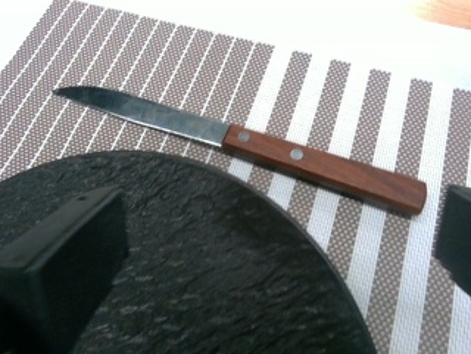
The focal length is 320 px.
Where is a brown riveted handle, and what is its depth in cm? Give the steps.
Position in the image: (389, 188)
Opposite edges: (227, 133), (425, 201)
Size in pixels = √((425 - 227)² + (201 - 133)²) = 209 px
True size ≈ 9.6 cm
Depth = focal length · true size / size in pixels = 320 · 9.6 / 209 = 14.7 cm
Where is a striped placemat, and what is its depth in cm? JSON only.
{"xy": [439, 133], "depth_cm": 16.4}
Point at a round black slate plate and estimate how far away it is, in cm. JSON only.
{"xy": [230, 286], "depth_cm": 12.7}
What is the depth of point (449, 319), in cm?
13.4
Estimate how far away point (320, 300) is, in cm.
11.8
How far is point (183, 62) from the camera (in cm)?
18.8
